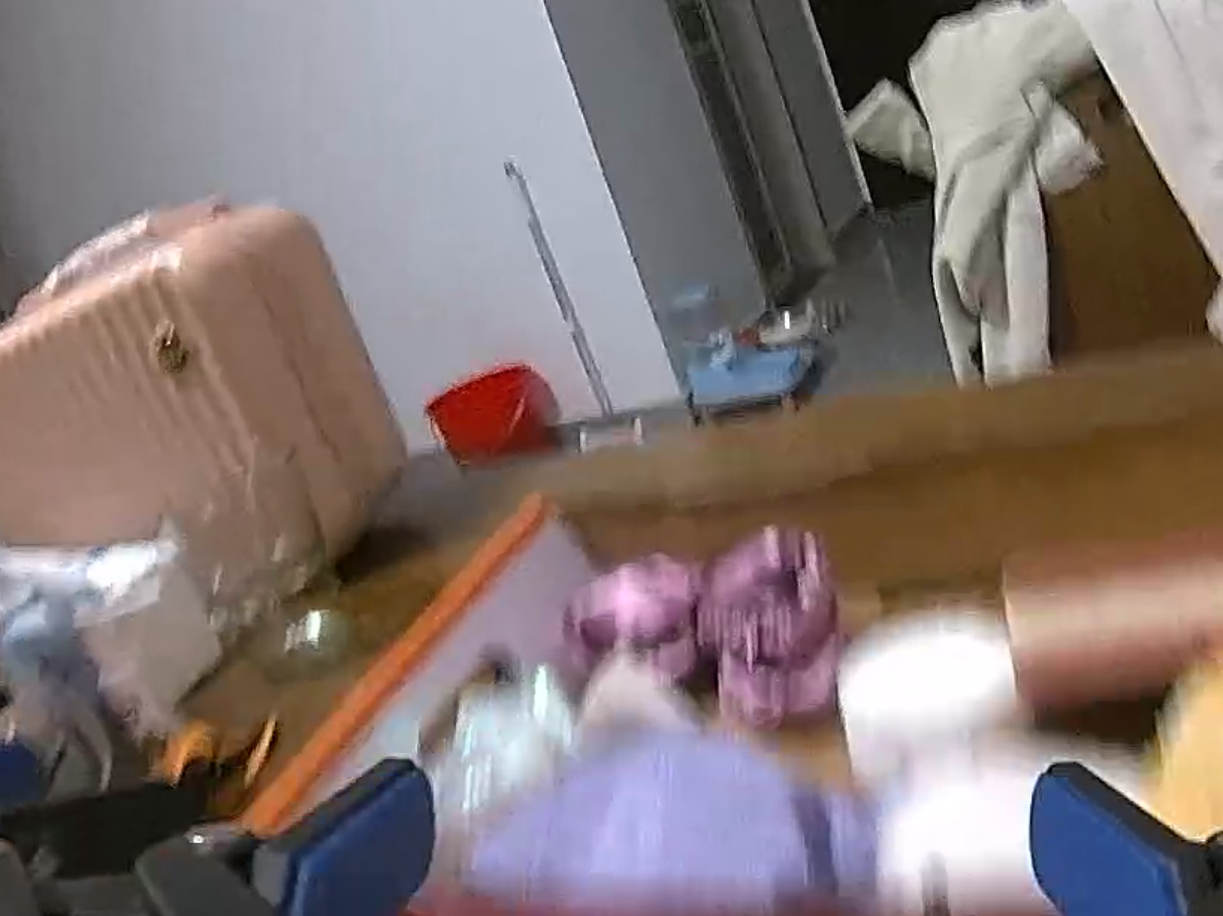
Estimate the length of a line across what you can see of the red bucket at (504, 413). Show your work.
Actual size ≈ 35.1 cm
Edge pixels: (434, 423), (556, 402)
Size in pixels = √((556 - 434)² + (423 - 402)²) = 124 px
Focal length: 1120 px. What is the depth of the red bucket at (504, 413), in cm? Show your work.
Depth = focal length × actual size / size in pixels = 1120 × 35.1 / 124 = 317.0 cm
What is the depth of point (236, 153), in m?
2.996
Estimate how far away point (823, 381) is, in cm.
305.3
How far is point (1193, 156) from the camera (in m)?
0.951
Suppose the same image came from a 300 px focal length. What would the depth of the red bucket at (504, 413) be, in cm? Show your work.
Depth = focal length × actual size / size in pixels = 300 × 35.1 / 124 = 84.9 cm
